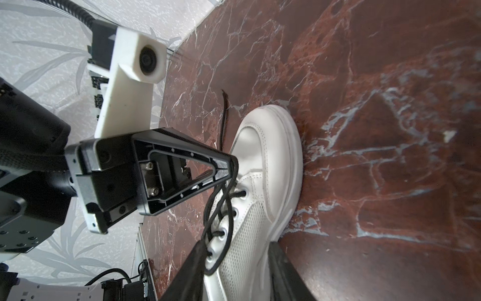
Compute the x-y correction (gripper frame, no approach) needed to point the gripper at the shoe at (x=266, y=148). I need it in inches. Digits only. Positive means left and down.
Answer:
(-1, -1)
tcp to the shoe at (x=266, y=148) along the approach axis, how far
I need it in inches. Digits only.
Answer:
3
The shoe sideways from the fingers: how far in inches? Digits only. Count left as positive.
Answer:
-1
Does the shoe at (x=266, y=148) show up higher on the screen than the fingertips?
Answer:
yes
